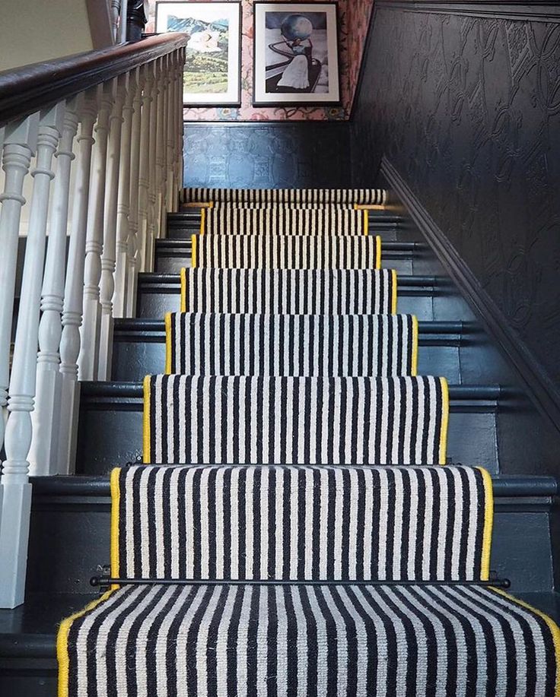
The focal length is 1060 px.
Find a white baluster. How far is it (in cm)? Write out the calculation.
Pixel: (74, 286)
Edges: (62, 471), (90, 91)
Apparent size = √((90 − 62)² + (471 − 91)²) = 381 px
True size ≈ 74.4 cm
Distance from the camera = focal length × true size / apparent size = 1060 × 74.4 / 381 = 207.0 cm
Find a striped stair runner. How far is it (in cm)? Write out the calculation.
Pixel: (294, 420)
Edges: (144, 420), (445, 420)
Apparent size = 445 − 144 = 301 px
True size ≈ 57.9 cm
Distance from the camera = focal length × true size / apparent size = 1060 × 57.9 / 301 = 203.9 cm
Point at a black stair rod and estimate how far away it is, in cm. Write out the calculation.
Pixel: (287, 582)
Edges: (90, 582), (510, 585)
Apparent size = √((510 − 90)² + (585 − 582)²) = 420 px
True size ≈ 68.9 cm
Distance from the camera = focal length × true size / apparent size = 1060 × 68.9 / 420 = 173.9 cm
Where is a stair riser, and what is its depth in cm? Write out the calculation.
Pixel: (88, 542)
Edges: (31, 542), (548, 542)
Apparent size = 548 − 31 = 517 px
True size ≈ 87.3 cm
Distance from the camera = focal length × true size / apparent size = 1060 × 87.3 / 517 = 179.0 cm
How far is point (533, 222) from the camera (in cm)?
195.1
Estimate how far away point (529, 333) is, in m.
1.96
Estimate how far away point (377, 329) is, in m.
2.38
